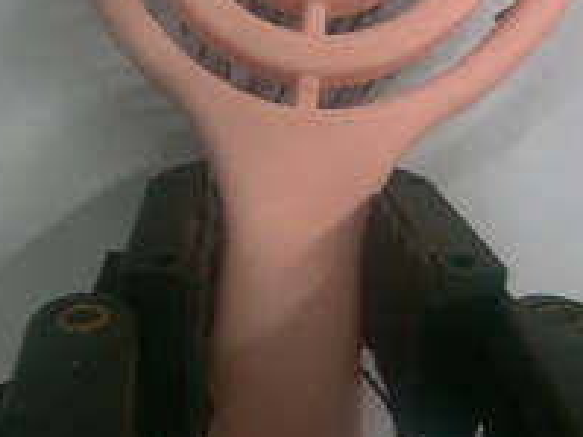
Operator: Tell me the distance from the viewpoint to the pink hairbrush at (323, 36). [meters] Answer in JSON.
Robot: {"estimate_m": 0.078}
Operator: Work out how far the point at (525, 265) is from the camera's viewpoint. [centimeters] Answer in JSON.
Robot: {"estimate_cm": 11.7}
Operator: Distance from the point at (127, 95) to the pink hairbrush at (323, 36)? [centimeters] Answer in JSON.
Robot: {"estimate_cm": 4.6}
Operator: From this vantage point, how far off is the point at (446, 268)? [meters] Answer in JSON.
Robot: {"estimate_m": 0.069}
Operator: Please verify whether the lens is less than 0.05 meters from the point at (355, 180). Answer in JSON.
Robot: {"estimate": false}
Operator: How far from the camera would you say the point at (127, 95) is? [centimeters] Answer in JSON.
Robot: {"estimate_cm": 11.0}
